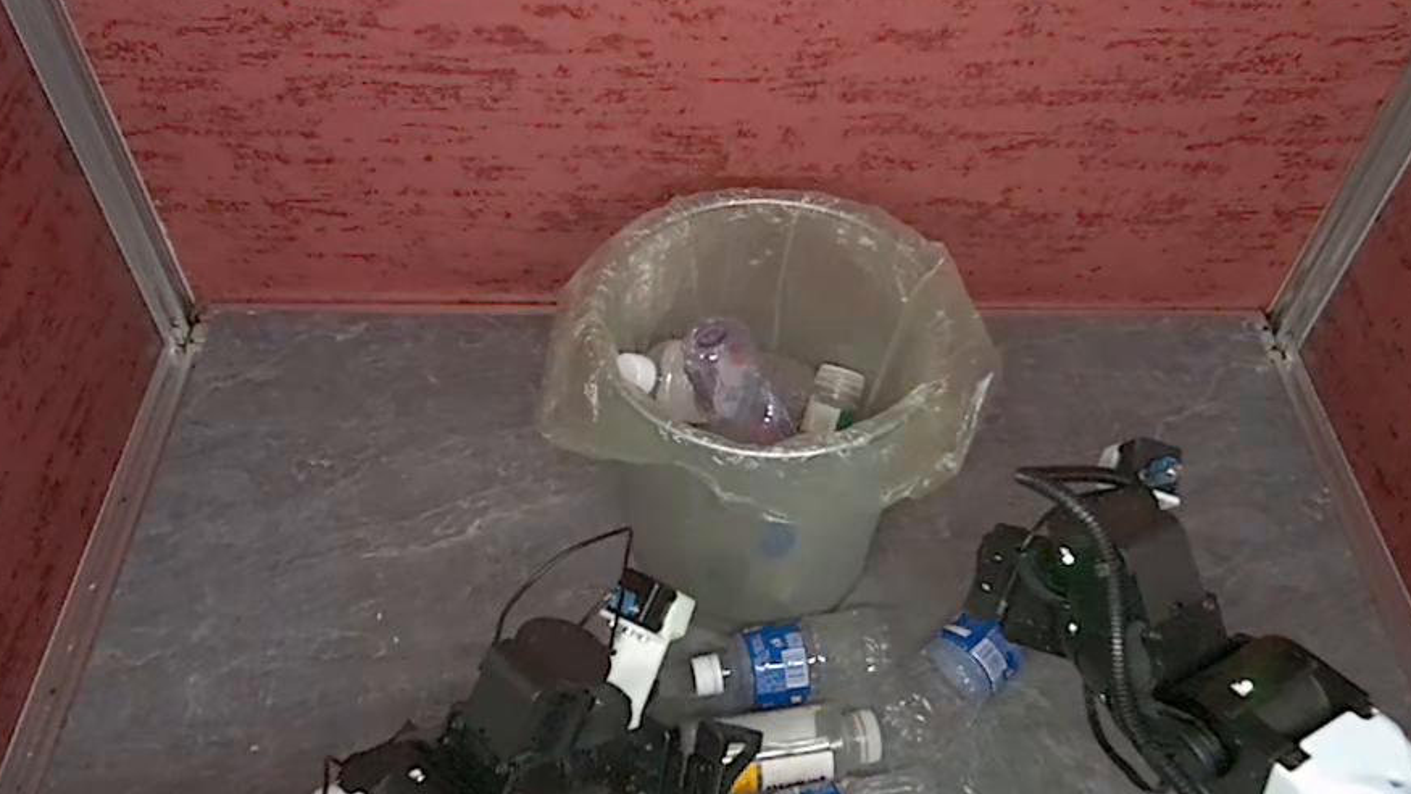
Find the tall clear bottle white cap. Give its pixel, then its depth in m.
(728, 381), 0.913 m
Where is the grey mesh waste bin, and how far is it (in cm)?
(778, 370), 100.0 cm
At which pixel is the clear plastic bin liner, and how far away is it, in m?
(765, 334), 1.016 m
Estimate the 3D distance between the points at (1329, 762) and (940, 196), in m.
0.726
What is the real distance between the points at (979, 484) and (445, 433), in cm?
51.8
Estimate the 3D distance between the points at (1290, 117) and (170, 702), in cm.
112.1
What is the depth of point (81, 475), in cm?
110.4
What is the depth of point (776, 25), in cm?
100.0
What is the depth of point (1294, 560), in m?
1.057
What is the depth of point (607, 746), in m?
0.722
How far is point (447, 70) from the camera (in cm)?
104.0
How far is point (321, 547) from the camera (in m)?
1.065
